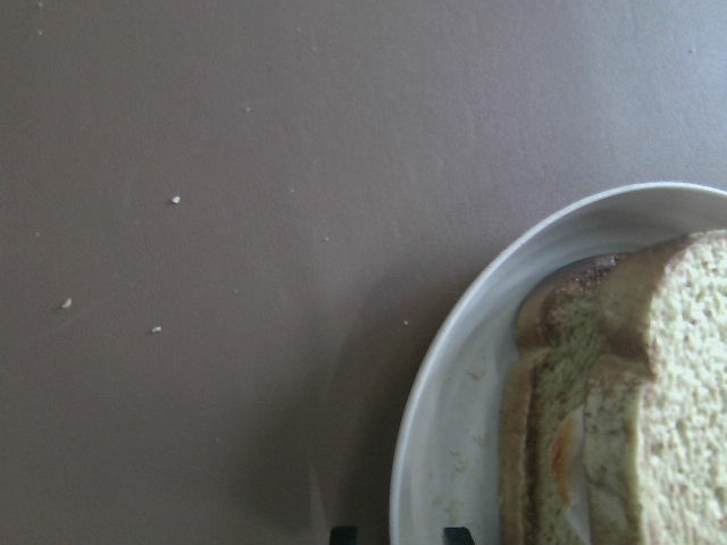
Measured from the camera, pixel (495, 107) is 7.4 in away.
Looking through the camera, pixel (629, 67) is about 8.0 in away.
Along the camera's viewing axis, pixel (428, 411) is 6.6 in out.
